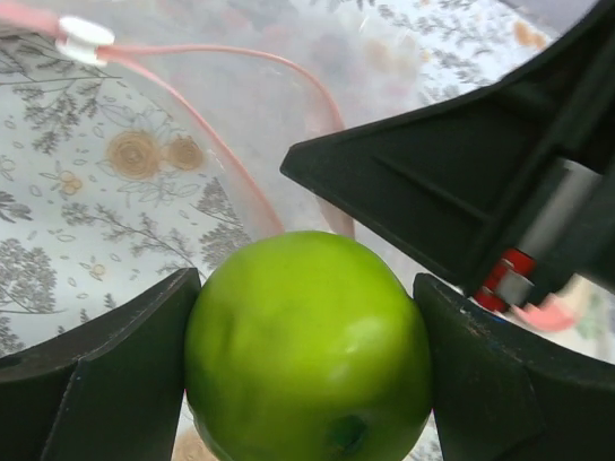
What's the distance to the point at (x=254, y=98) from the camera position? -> 0.409 m
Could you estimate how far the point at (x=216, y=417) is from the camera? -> 0.110 m
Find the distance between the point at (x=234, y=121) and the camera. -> 0.396 m
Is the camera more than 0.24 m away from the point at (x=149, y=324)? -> No
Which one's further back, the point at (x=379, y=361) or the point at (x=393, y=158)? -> The point at (x=393, y=158)
